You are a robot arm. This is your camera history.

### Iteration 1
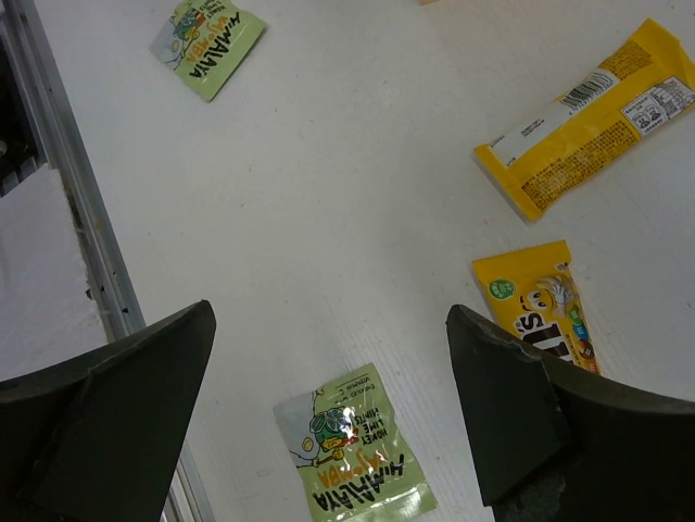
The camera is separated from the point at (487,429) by 11.0cm.
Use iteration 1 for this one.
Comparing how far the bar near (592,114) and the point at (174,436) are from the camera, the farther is the bar near (592,114).

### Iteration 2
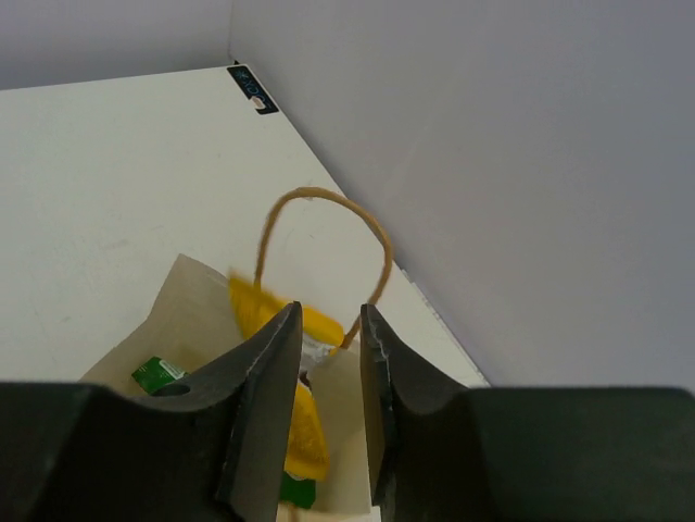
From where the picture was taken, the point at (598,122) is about 31.7cm away.
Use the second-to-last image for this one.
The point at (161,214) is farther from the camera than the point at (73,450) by 32.5cm.
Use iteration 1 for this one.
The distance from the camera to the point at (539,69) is 30.9cm.
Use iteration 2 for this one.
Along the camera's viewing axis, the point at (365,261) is 53.7cm out.
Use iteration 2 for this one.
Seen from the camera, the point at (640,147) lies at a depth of 30.2cm.
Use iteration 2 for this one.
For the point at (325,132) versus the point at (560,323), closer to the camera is the point at (560,323).
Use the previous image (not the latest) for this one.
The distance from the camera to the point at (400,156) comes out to 33.3cm.
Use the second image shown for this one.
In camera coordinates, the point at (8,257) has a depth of 40.3cm.
